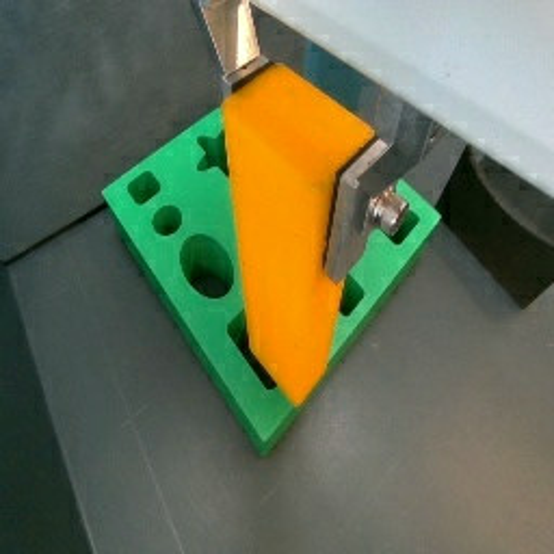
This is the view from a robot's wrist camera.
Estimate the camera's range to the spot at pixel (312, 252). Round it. I'd estimate 13 cm.
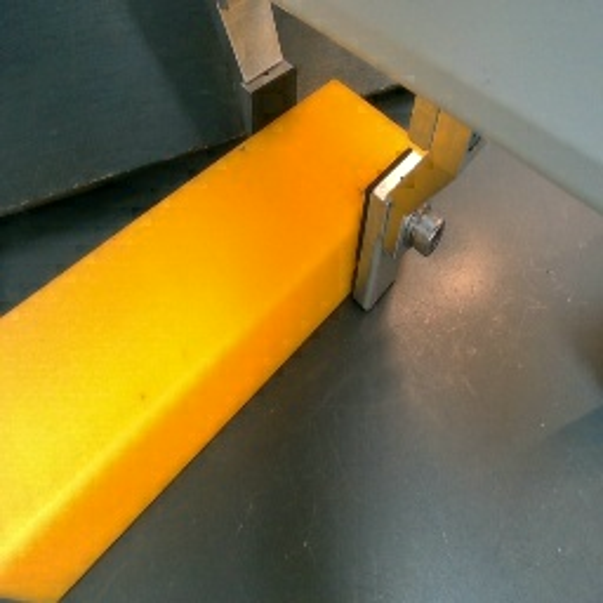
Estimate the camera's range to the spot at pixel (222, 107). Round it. I'd estimate 17 cm.
